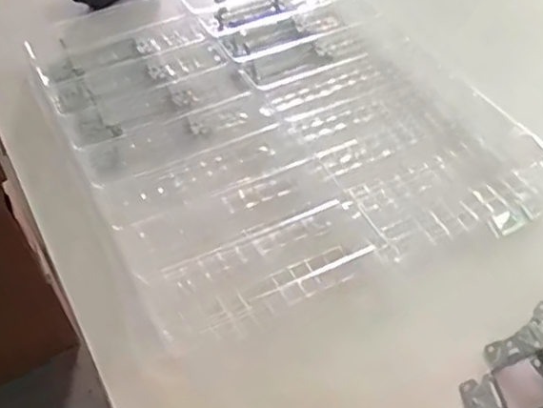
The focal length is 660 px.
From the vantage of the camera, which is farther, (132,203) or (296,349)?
(132,203)

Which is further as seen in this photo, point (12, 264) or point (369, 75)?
point (12, 264)

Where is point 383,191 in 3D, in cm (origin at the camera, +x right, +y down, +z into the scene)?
(9.1, -1.0, 53.0)

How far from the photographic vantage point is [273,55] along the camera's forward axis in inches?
25.49

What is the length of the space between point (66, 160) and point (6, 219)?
575 millimetres

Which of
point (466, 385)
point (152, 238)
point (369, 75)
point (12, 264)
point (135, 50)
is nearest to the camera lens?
point (466, 385)

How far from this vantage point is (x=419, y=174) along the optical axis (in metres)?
0.532

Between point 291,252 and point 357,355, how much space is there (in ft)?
0.326

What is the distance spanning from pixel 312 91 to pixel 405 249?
198 mm

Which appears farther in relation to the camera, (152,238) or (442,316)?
(152,238)

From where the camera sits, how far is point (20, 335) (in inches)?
46.30

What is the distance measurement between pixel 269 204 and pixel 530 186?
0.668 ft

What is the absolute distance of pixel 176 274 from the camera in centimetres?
45.9

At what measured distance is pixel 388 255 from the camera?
0.482 metres

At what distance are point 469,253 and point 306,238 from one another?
121 mm

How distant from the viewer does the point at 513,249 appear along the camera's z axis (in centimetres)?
47.2

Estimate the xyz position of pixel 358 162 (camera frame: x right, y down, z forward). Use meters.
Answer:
(0.074, -0.035, 0.555)

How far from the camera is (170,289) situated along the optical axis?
45.7 centimetres

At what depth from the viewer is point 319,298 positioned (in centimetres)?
46.1

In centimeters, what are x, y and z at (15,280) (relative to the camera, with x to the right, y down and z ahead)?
(-43.1, 13.0, 111.7)

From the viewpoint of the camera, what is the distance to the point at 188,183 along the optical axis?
55.7cm

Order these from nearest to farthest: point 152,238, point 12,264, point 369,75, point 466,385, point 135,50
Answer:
point 466,385 → point 152,238 → point 369,75 → point 135,50 → point 12,264

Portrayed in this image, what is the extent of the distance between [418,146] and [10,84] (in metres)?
0.421
